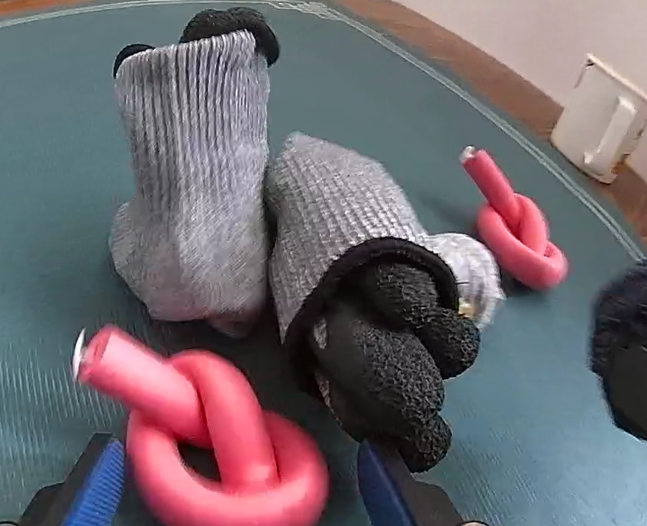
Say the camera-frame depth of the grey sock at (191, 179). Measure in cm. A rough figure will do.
13 cm

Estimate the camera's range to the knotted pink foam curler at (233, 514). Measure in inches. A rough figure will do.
4 in

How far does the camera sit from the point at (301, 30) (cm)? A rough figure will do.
44 cm

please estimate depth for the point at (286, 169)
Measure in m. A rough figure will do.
0.16 m

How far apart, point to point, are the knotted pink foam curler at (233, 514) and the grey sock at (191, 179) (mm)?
90 mm

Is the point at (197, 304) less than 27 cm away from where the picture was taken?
yes

